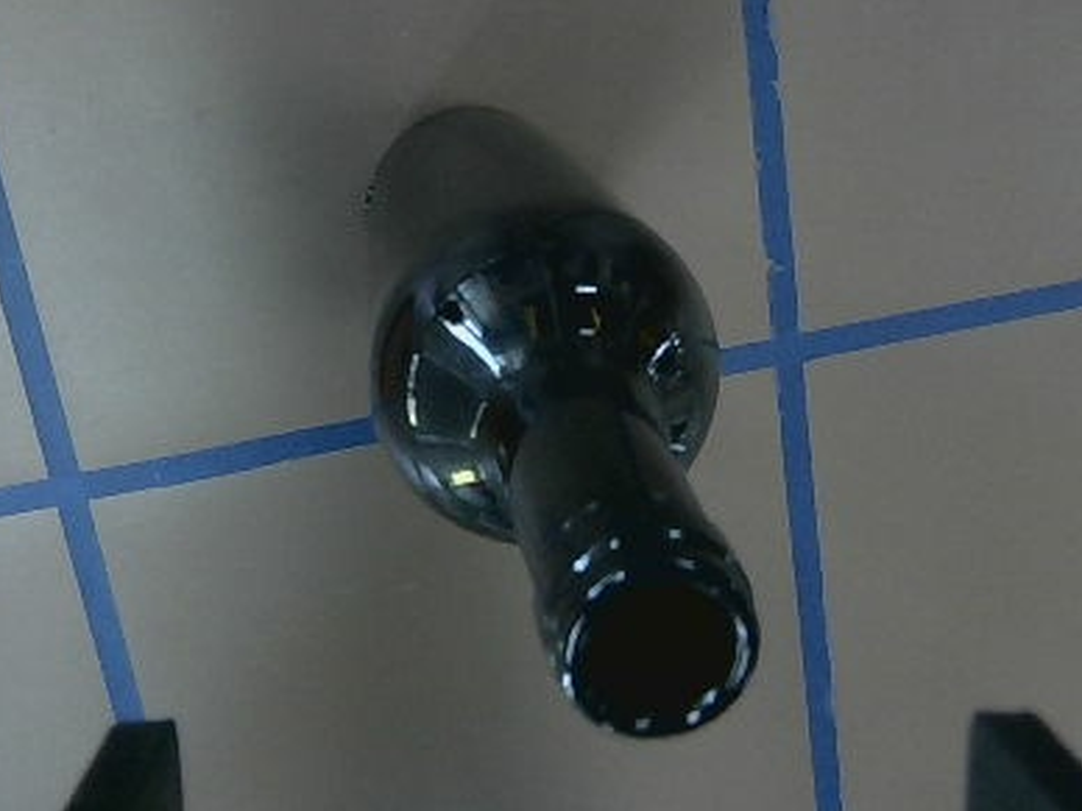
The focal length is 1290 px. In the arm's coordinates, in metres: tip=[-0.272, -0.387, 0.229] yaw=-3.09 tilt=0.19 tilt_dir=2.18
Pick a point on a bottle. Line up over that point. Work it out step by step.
Bottle: at (547, 344)
Where the gripper would land: (535, 644)
Offset right in the image ≈ 0.012 m
Offset up in the image ≈ 0.022 m
Image right, in the arm's axes = (cos(yaw), sin(yaw)) = (cos(-3.09), sin(-3.09)) = (-0.999, -0.052)
Image up, in the arm's axes = (-sin(yaw), cos(yaw)) = (0.052, -0.999)
Move = offset right × image right + offset up × image up = 0.012 × (-0.999, -0.052) + 0.022 × (0.052, -0.999) = (-0.011, -0.023) m
Target = tip + move = (-0.272, -0.387) + (-0.011, -0.023) = (-0.283, -0.410) m
Length of the move = √((-0.011)² + (-0.023)²) = 0.025 m
Lined up to begin with (within 0.02 m)? 0.025 ≥ 0.02, so no
